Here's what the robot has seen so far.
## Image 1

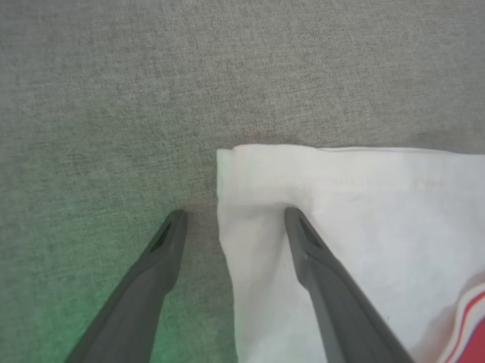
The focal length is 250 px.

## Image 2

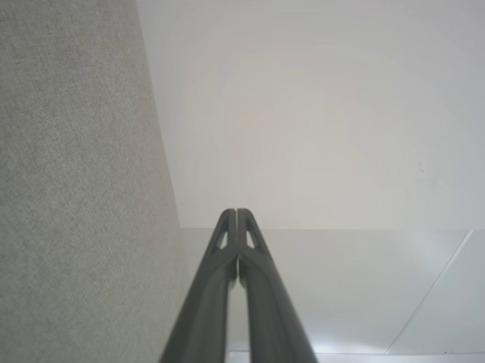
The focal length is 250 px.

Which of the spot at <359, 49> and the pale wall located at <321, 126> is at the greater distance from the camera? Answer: The pale wall located at <321, 126>
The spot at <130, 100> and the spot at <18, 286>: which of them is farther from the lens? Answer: The spot at <130, 100>
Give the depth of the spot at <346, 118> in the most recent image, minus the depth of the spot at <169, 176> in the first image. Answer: 45 cm
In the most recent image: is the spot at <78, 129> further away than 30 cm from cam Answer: No
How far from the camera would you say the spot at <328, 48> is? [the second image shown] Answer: 47 cm
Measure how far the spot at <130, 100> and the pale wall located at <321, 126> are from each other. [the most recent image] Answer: 42 cm
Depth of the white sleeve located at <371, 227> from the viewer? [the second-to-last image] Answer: 10 cm
